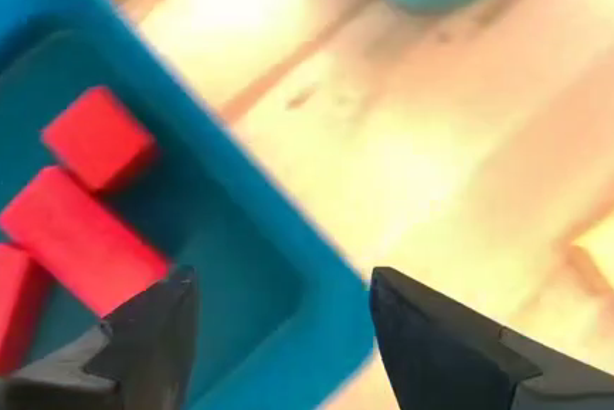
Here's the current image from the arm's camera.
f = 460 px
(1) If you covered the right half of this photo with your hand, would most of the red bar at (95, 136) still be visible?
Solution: yes
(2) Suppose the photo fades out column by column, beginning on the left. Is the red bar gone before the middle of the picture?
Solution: yes
